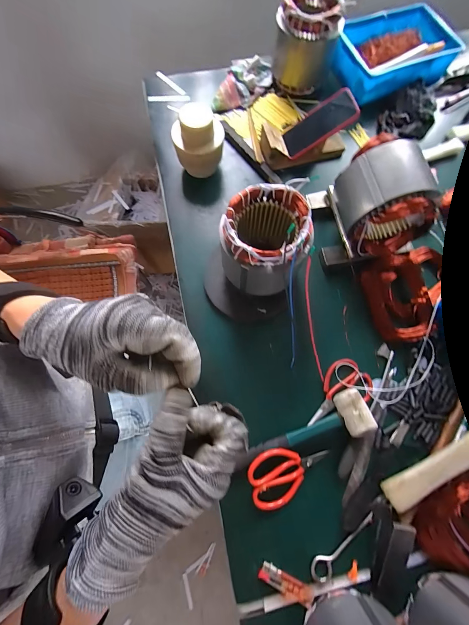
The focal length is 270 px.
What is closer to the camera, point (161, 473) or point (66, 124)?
point (161, 473)

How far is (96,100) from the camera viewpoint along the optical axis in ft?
3.896

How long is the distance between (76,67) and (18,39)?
0.197 m

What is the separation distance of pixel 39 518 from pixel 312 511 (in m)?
0.406

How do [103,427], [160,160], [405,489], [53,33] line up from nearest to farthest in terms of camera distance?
[103,427] < [405,489] < [160,160] < [53,33]

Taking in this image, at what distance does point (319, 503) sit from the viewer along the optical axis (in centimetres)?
46.0

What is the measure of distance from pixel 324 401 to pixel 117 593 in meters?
0.413

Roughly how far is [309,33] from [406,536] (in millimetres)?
1013

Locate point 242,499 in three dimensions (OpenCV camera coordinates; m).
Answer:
(0.013, 0.314, 0.460)

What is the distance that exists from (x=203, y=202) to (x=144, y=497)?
2.042 feet

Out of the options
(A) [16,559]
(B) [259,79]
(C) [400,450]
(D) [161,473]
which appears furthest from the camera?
(B) [259,79]

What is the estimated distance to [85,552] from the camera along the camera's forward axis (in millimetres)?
177

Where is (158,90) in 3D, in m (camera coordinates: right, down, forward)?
(-0.206, -0.602, 0.740)

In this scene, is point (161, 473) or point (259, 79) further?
point (259, 79)

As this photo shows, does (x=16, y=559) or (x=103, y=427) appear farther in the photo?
(x=103, y=427)

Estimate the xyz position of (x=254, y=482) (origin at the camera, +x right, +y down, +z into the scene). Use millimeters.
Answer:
(33, 277, 445)

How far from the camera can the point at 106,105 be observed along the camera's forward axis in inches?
46.73

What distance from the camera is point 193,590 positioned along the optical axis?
99.9 centimetres

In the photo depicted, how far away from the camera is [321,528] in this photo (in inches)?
17.69

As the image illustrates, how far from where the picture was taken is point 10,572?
211mm

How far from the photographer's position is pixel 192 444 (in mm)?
216

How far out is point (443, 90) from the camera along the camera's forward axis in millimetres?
795
